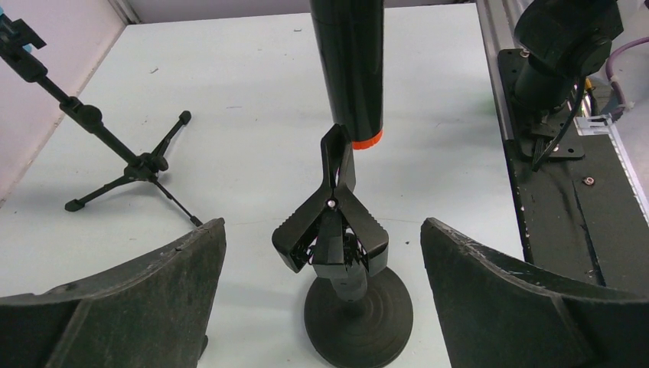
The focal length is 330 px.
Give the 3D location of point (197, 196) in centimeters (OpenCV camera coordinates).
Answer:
(-17.5, 1.6, 44.3)

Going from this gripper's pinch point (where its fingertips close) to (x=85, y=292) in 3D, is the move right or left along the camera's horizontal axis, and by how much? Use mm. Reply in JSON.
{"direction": "left", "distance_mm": 50}

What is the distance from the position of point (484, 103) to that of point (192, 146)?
0.427 metres

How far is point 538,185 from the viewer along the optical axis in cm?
38.3

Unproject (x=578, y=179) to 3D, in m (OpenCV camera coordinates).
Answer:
(0.292, -0.006, 0.378)

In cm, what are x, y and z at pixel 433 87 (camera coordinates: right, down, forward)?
(15.9, -14.4, 48.9)

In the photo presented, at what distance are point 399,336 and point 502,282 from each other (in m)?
0.269

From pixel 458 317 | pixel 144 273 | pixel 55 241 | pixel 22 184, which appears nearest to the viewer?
pixel 144 273

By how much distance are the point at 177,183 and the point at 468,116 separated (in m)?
0.416

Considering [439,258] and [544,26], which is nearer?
[439,258]

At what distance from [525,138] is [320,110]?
0.909 feet

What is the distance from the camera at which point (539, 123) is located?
1.348 ft

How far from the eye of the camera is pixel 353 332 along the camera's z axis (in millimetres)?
321

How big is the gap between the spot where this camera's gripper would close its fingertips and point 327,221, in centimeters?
0.4

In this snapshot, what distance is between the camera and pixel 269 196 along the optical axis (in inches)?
16.85

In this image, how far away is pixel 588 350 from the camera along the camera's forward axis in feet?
0.187

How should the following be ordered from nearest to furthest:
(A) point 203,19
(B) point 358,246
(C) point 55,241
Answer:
(B) point 358,246
(C) point 55,241
(A) point 203,19

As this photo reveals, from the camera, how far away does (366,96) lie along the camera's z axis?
188 millimetres

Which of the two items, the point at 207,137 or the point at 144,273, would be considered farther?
the point at 207,137

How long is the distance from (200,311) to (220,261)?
26mm

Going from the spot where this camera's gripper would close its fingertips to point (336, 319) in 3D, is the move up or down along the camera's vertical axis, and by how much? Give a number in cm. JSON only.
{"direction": "down", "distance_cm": 11.5}

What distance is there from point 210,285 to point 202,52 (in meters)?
0.592

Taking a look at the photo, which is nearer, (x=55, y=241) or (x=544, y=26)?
(x=544, y=26)

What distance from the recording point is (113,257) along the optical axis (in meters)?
0.412

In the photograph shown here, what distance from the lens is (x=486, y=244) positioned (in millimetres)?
359

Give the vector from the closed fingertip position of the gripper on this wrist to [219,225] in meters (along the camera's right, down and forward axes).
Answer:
(-0.044, -0.001, -0.009)

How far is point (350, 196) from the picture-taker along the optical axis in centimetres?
15.5
